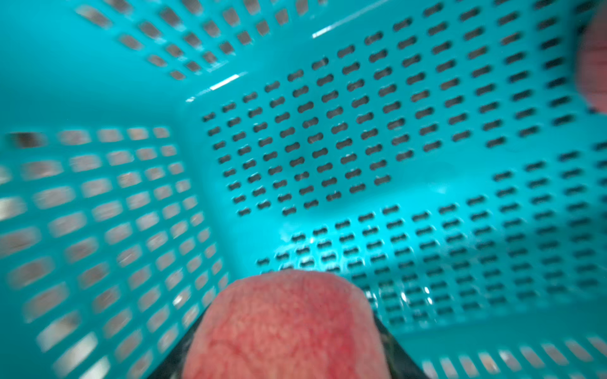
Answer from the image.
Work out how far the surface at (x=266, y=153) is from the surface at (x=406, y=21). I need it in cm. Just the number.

10.1

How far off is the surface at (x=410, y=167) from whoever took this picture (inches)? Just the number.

4.9

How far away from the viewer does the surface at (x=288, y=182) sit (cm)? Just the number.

13.8

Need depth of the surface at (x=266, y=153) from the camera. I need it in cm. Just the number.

13.6

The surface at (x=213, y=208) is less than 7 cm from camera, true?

no

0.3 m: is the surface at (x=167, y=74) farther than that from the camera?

no

